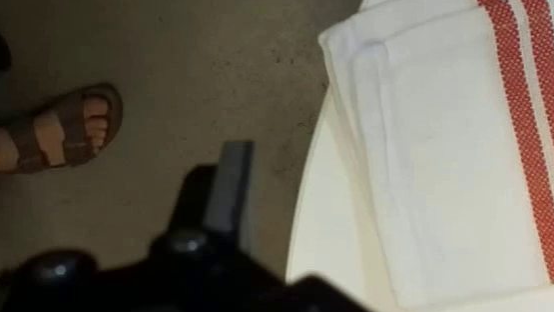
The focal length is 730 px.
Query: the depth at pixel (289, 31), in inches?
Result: It's 43.3 inches away.
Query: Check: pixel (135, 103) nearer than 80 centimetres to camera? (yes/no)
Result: No
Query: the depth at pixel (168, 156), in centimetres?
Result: Maybe 122.0 centimetres.
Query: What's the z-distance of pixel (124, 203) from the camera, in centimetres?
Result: I'd say 126.9 centimetres.
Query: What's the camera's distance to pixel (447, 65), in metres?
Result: 0.319 metres or so.
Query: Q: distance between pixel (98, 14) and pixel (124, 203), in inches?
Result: They're about 12.7 inches apart.
